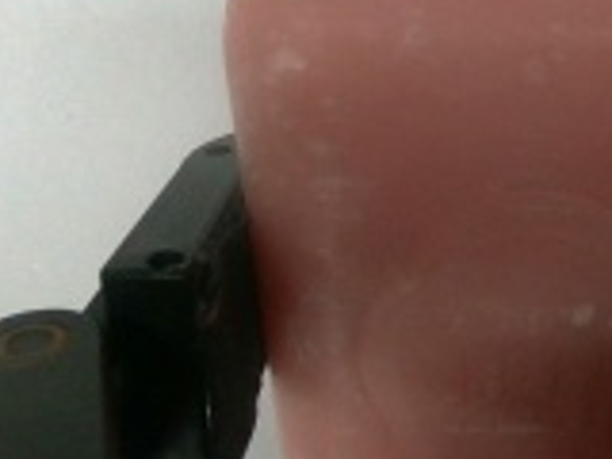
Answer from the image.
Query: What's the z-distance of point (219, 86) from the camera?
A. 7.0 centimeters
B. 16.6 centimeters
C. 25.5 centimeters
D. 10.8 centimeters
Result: B
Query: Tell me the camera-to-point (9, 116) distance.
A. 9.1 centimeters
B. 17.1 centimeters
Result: B
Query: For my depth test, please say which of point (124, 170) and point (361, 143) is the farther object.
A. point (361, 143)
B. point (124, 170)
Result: B
